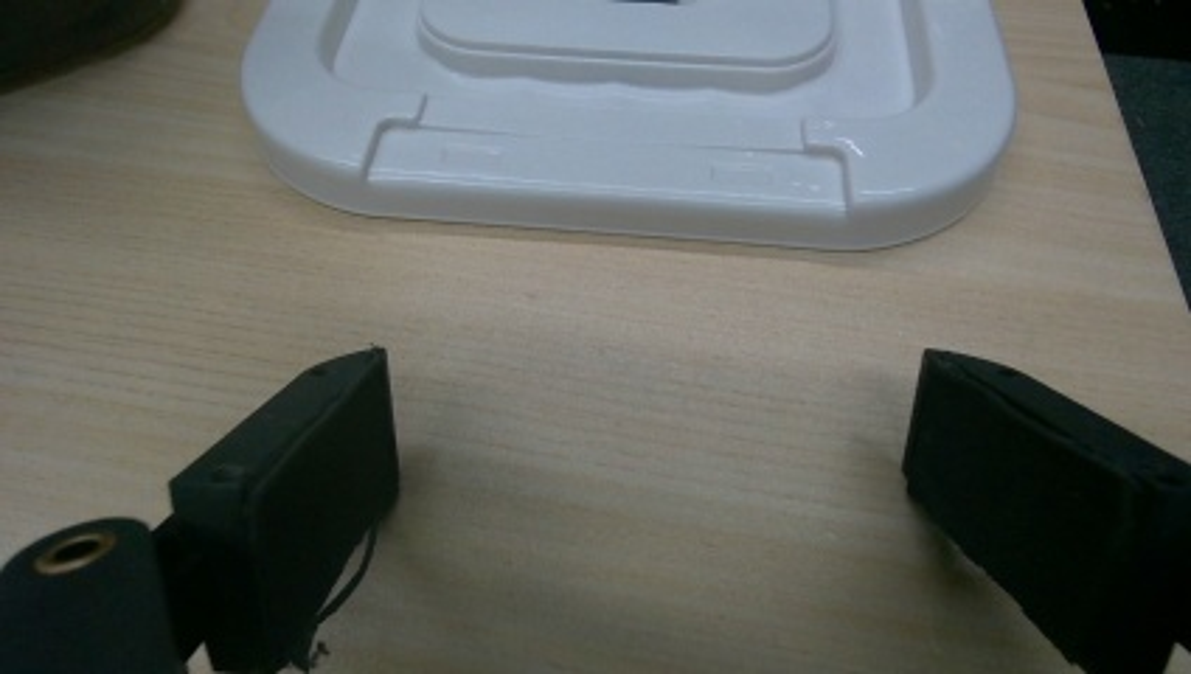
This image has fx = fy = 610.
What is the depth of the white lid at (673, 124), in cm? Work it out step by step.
Actual span ≈ 15.5 cm
Edges: (257, 124), (1012, 124)
Span in the image = 1012 - 257 = 755 px
Depth = focal length · actual span / span in the image = 610 · 15.5 / 755 = 12.5 cm
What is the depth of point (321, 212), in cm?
13.3
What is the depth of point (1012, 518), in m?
0.070
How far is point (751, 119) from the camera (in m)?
0.133
